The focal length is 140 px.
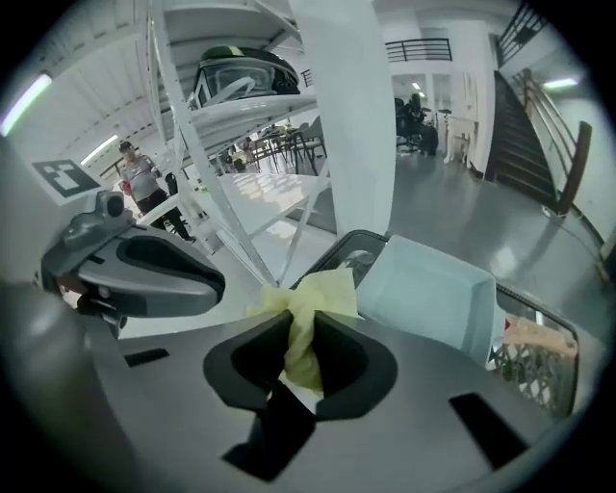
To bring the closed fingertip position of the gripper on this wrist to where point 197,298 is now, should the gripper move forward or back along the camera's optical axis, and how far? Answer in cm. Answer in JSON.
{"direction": "back", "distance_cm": 2.2}

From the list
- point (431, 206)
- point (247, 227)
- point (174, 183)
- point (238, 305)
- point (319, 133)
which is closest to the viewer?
point (247, 227)

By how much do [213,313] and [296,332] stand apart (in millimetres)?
1288

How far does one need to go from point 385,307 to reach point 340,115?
1.885 feet

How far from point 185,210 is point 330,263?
5.559ft

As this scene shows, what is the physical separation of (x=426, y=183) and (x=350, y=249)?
2011 mm

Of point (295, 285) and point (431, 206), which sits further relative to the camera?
point (431, 206)

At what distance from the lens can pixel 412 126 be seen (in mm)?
1959

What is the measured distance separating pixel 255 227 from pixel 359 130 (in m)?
0.523

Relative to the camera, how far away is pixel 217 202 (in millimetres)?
365

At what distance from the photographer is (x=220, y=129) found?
1.815 ft

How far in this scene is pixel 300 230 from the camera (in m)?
0.662

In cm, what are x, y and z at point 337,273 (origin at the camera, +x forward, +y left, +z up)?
(12.7, -3.0, -3.0)

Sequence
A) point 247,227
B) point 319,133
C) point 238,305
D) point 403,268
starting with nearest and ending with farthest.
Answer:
point 403,268
point 247,227
point 238,305
point 319,133

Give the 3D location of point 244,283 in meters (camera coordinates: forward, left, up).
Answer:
(1.173, 0.512, -0.373)

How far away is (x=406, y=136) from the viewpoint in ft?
7.134

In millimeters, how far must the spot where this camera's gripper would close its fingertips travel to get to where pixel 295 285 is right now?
158

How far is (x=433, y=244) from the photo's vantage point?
36.01 inches

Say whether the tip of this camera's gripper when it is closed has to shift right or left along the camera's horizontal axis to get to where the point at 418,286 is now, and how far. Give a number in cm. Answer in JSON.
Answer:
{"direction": "right", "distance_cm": 19.5}

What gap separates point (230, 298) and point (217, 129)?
1.172 m

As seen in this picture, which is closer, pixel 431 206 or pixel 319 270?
pixel 319 270

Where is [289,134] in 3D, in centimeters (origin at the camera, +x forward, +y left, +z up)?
(262.7, 31.5, 220.7)

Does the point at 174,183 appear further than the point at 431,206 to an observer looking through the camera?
Yes

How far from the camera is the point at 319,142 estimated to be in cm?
185.4

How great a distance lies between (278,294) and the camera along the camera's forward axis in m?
0.113

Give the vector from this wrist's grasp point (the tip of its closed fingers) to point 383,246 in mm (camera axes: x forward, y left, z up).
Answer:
(172, -171, 39)

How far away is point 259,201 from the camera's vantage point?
2.410 feet
